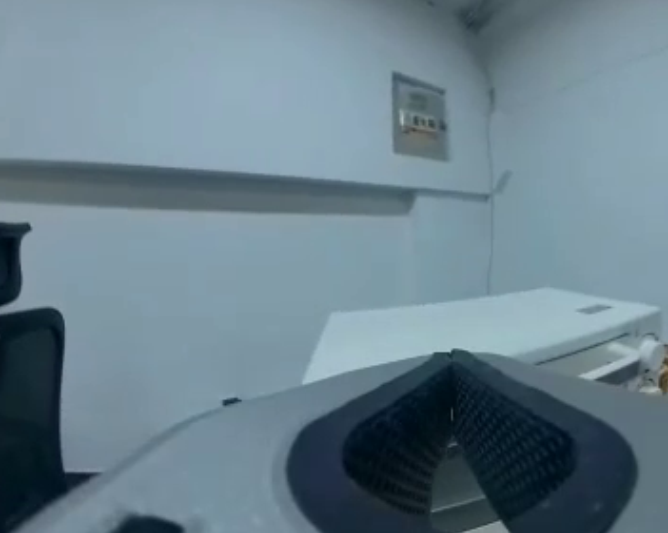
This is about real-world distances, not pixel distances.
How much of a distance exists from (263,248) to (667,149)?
2136mm

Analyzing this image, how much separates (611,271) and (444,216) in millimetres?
1091

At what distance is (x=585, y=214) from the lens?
1.199 meters

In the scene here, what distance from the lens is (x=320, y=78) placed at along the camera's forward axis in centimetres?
138.6

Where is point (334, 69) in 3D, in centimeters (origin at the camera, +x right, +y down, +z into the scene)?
(-6.6, -107.1, 140.1)

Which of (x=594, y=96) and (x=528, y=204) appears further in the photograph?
(x=528, y=204)

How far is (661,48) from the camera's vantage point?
55.7cm

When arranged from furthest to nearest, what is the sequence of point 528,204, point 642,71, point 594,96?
point 528,204 > point 594,96 > point 642,71

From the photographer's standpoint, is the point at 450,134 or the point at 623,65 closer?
the point at 623,65

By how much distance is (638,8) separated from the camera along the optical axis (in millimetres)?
579

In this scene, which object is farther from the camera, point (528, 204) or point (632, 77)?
point (528, 204)

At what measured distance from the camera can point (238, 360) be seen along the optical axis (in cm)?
147.1

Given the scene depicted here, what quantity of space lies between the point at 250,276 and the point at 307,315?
0.346 metres

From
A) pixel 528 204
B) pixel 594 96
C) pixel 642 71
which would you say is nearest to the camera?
pixel 642 71

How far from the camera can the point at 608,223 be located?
107.8 centimetres

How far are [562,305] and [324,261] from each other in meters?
1.314

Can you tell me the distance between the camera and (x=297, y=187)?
151.0 centimetres

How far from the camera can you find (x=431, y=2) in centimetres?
155.9

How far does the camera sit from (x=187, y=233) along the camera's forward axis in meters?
1.353

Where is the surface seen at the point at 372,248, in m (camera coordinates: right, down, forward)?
(0.216, -0.102, 1.682)

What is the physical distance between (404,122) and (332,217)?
0.737 metres

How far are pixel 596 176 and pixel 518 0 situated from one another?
163.8cm

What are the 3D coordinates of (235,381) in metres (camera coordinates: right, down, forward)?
(-0.498, 0.560, 1.466)
